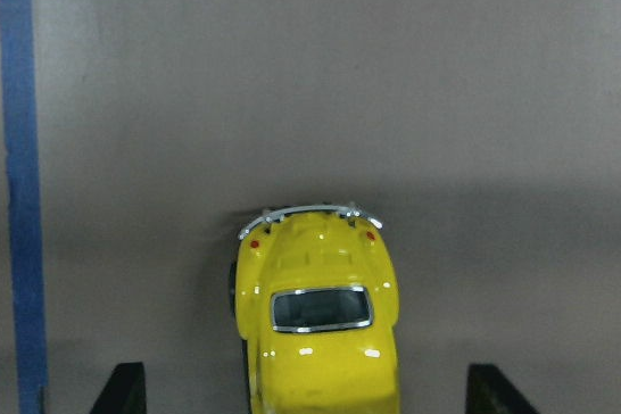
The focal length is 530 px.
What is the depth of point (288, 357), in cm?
13.3
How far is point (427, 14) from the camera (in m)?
0.158
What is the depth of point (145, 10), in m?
0.158
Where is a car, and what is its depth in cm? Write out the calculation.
Pixel: (314, 292)
Edges: (239, 333), (393, 330)
Span in the image = √((393 - 239)² + (333 - 330)²) = 154 px
Physical span ≈ 4.1 cm
Distance from the camera = focal length × physical span / span in the image = 530 × 4.1 / 154 = 14.1 cm
